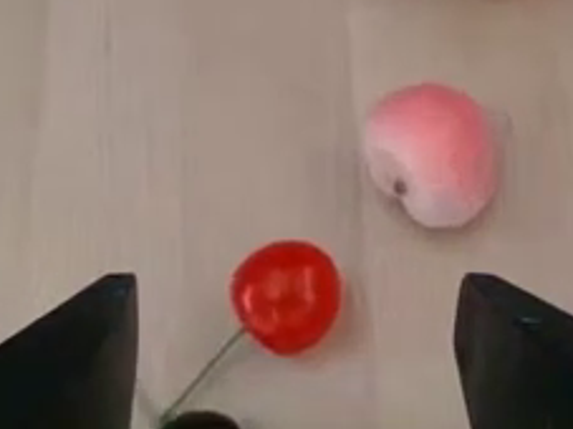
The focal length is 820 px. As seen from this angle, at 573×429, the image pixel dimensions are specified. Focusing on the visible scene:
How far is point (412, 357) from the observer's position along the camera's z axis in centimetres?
19.2

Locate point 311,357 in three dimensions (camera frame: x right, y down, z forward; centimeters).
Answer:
(0.5, 3.4, 19.7)

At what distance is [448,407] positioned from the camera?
0.19 metres

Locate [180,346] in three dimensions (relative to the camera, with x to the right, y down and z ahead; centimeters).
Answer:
(-2.7, 3.3, 20.5)

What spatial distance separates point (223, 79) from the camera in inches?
8.94

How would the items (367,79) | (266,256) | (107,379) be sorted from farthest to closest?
(367,79)
(266,256)
(107,379)

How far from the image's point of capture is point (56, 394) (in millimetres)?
72

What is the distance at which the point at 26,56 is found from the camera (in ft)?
0.81

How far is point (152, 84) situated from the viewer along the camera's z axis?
23.2 centimetres

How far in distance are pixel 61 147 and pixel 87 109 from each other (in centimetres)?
1.3

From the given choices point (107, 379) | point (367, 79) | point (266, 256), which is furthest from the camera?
point (367, 79)

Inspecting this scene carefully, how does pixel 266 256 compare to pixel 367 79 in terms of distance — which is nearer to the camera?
pixel 266 256

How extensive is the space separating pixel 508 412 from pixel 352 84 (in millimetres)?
138

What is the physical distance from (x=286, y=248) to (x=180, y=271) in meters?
0.04

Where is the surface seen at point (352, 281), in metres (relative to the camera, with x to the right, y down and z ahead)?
(0.015, 0.016, 0.201)

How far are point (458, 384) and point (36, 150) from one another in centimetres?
13.3

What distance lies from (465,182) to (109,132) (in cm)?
10.2

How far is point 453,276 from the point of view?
0.20m

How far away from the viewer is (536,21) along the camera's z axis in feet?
0.69

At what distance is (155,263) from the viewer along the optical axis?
214mm

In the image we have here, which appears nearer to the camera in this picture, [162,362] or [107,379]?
[107,379]

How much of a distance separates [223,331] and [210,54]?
80mm
